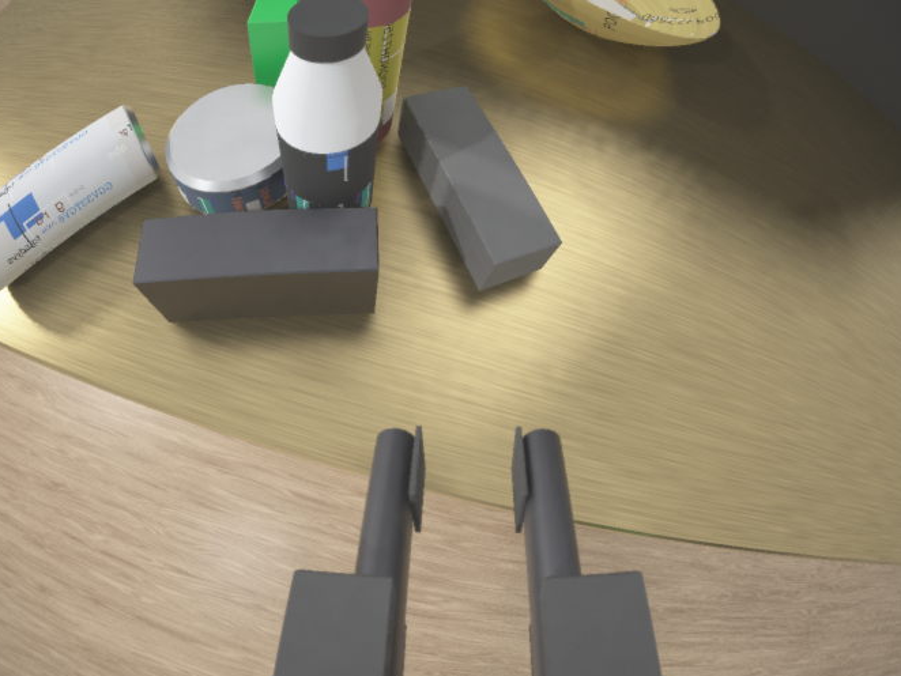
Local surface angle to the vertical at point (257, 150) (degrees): 90
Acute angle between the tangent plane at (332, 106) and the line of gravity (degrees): 21
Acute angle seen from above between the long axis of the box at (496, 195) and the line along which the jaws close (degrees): 64
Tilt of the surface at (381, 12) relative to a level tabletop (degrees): 90
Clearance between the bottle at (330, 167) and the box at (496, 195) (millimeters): 36
